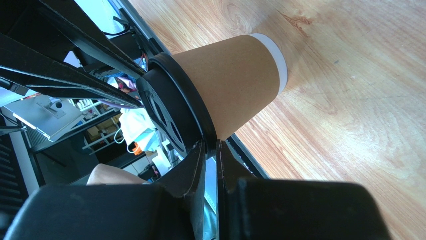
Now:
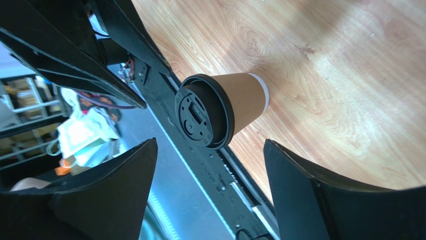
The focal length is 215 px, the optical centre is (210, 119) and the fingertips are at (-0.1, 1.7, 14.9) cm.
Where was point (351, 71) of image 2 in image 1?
[373, 47]
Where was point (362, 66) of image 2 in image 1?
[392, 36]
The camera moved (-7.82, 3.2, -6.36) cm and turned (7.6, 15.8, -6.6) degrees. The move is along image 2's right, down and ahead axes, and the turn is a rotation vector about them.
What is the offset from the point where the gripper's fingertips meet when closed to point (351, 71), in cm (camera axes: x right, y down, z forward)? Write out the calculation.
Match in image 1: (373, 47)
Lens distortion: small
Without the rotation = (373, 47) rotated by (-7.6, -15.8, 6.6) degrees = (295, 98)
Shift in x = 295 - 351 = -56 px
Pixels from centre = 295 - 210 = 85 px
Depth = (focal length * move right - pixels from centre * move ahead) / shift = (215 * (-7.82) - 85 * (-6.36)) / (-56) = (-1681.3 - (-540.6)) / (-56) = -1140.7 / (-56) = 20.4 cm
Right of the camera = (x - centre x) * depth / focal length = (351 - 210) * 20.4 / 215 = 13.4 cm
Down from the camera = (y - centre y) * depth / focal length = (71 - 119) * 20.4 / 215 = -4.6 cm
Offset = (right, down, depth) - fingertips = (13.4, -4.6, 20.4) - (-0.1, 1.7, 14.9) = (13.5, -6.3, 5.5) cm
Is that point where the fingertips would close? no
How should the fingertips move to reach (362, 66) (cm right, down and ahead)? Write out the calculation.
Match in image 1: (392, 36)
Lens distortion: small
Without the rotation = (392, 36) rotated by (-7.6, -15.8, 6.6) degrees = (309, 92)
Shift in x = 309 - 362 = -53 px
Pixels from centre = 309 - 210 = 99 px
Depth = (focal length * move right - pixels from centre * move ahead) / shift = (215 * (-7.82) - 99 * (-6.36)) / (-53) = (-1681.3 - (-629.64)) / (-53) = -1051.66 / (-53) = 19.8 cm
Right of the camera ~ 14.2 cm
Down from the camera ~ -4.9 cm
Offset = (right, down, depth) - fingertips = (14.2, -4.9, 19.8) - (-0.1, 1.7, 14.9) = (14.3, -6.6, 4.9) cm
Is that point where the fingertips would close? no
